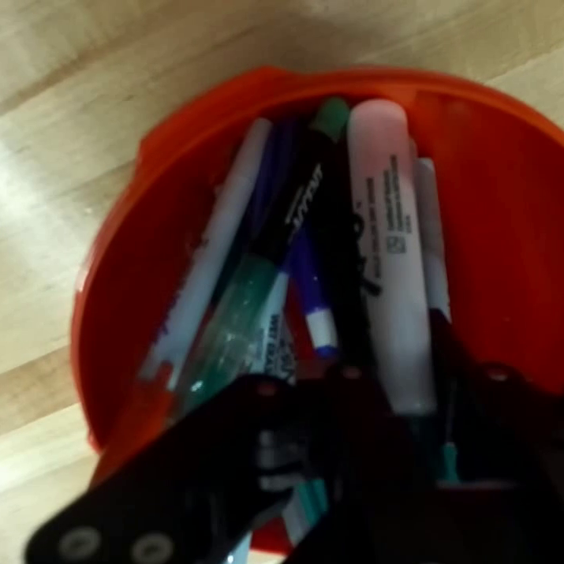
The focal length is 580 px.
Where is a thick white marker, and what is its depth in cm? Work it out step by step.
Pixel: (389, 261)
Endpoints: (363, 275), (423, 269)
Size in the image = sqrt((423 - 363)^2 + (275 - 269)^2) = 60 px
True size ≈ 1.6 cm
Depth = focal length * true size / size in the image = 580 * 1.6 / 60 = 15.5 cm
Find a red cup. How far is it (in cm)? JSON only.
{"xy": [539, 237], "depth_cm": 17.1}
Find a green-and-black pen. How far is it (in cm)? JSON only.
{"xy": [298, 196], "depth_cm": 17.1}
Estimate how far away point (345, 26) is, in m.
0.18
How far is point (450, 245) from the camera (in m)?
0.20
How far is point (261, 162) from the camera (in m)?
0.18
